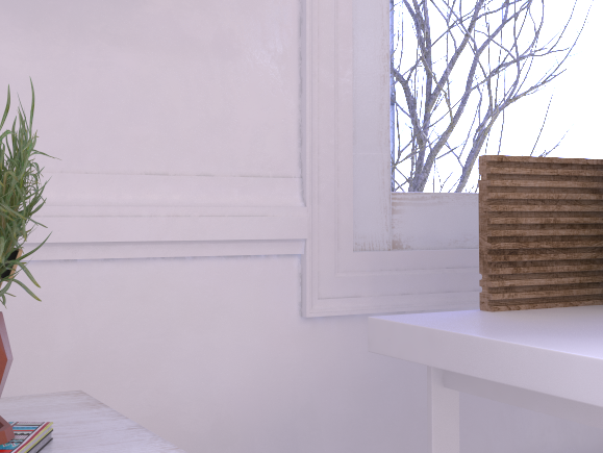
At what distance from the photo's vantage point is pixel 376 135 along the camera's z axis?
172 centimetres

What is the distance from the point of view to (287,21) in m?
1.58

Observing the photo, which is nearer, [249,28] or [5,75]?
[5,75]

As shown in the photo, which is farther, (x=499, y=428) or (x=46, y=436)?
(x=499, y=428)

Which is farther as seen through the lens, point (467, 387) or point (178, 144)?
point (178, 144)

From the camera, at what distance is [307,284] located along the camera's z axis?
159cm

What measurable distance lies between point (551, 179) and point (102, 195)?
70 centimetres

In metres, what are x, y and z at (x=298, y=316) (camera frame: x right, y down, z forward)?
(-0.01, 0.15, 1.60)

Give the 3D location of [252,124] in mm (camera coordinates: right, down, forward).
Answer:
(-83, -172, 1550)

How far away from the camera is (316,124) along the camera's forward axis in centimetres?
160

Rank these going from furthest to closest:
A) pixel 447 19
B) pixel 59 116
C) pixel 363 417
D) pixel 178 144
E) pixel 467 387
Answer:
pixel 447 19 → pixel 363 417 → pixel 178 144 → pixel 59 116 → pixel 467 387

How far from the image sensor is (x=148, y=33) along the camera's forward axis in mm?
1454

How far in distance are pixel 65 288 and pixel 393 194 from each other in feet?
2.14

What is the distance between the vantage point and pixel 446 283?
5.75 ft

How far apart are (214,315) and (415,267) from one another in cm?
41

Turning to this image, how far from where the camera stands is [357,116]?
1.70m

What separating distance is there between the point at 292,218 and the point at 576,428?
803mm

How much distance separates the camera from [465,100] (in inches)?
147

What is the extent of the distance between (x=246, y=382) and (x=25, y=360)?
371 mm

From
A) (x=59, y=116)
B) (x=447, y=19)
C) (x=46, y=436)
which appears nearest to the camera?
(x=46, y=436)

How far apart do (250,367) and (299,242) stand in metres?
0.22

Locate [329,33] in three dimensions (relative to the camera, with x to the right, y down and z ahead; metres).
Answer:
(0.05, -0.34, 1.62)

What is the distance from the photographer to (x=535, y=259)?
4.75 ft
